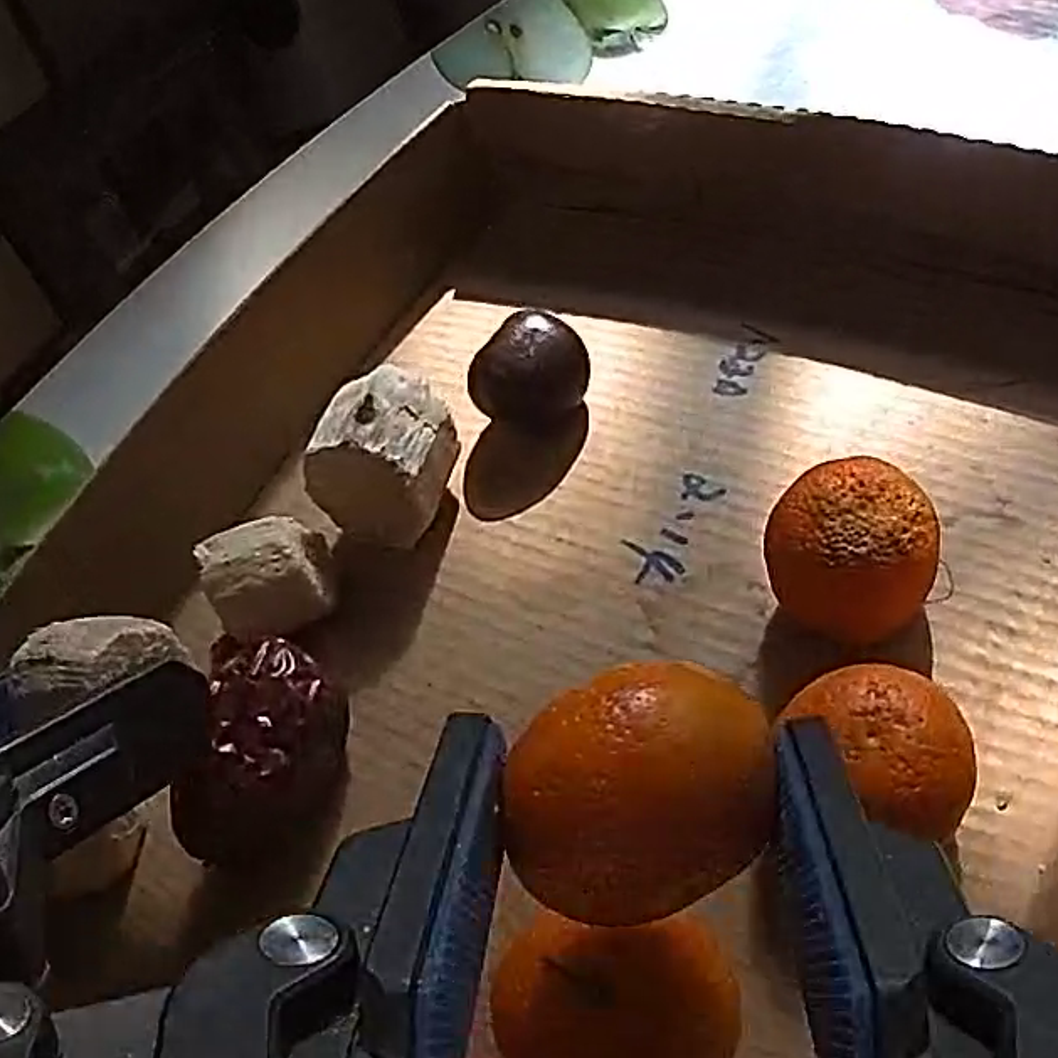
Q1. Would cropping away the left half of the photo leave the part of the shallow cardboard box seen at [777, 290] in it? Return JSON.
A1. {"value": "yes"}

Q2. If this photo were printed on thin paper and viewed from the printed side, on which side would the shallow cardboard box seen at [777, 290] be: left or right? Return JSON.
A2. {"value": "right"}

